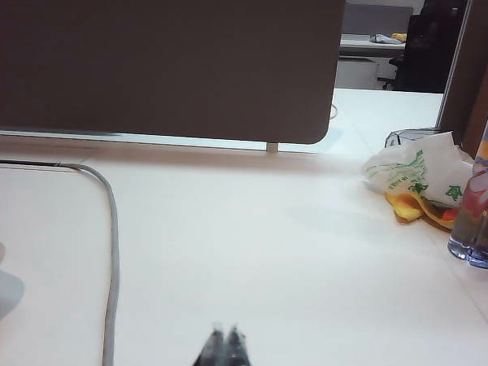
left or right to line up w/ the white bag at (x=420, y=171)?
Answer: right
Tell me how much farther the gripper must advance to line up with the white bag at (x=420, y=171). (in inches)
Answer: 14.5 inches
